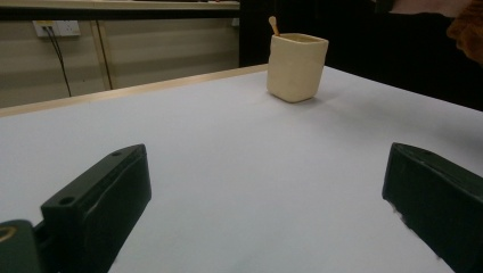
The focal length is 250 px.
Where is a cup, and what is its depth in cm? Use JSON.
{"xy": [296, 66], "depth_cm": 42.2}
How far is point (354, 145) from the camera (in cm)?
35.2
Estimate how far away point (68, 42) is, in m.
1.211
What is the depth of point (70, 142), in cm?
31.0
